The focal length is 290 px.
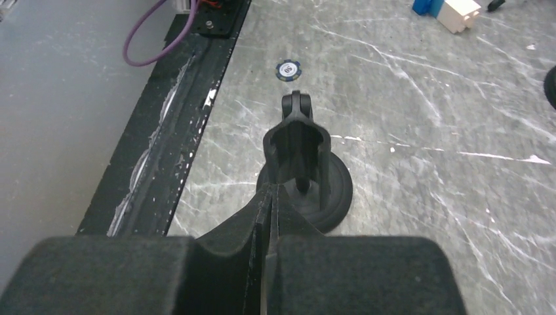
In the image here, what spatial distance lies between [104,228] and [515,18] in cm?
64.7

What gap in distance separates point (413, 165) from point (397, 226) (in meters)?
0.079

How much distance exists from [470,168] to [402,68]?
0.543 ft

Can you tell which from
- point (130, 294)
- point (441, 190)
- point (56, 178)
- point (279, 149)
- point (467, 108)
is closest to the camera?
point (130, 294)

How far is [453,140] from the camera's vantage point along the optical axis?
353mm

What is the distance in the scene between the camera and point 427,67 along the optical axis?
402 mm

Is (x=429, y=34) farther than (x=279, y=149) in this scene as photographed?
Yes

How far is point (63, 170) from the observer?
15.65 inches

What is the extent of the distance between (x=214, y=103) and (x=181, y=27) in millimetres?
180

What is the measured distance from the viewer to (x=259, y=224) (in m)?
0.091

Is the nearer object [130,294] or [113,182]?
[130,294]

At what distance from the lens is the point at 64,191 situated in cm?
38.3

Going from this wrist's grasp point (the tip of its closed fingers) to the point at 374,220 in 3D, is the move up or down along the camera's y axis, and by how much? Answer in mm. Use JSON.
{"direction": "down", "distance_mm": 54}

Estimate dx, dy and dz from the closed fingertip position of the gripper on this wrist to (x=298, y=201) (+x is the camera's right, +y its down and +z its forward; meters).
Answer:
(0.023, 0.033, 0.173)

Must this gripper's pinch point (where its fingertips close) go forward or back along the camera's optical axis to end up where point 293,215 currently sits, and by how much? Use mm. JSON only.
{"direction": "back", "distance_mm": 50}

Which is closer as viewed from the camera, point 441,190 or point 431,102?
point 441,190

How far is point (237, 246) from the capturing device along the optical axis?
6.9 cm

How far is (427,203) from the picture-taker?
32.5 cm

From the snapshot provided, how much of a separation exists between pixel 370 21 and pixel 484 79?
18.8cm

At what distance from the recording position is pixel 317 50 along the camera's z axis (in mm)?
439

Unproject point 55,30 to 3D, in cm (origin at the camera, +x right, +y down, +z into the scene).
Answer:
(-43.1, -23.7, 53.2)

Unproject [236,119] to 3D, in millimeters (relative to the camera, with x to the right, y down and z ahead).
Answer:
(-66, -53, 404)

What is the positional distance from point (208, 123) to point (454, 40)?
1.250 ft

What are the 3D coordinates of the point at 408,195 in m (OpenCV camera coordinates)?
(0.147, 0.046, 0.331)

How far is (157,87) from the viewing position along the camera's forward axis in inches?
17.34

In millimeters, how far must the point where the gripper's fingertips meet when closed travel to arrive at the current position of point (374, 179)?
227

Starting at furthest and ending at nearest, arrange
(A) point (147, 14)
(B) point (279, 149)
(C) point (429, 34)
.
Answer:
1. (A) point (147, 14)
2. (C) point (429, 34)
3. (B) point (279, 149)
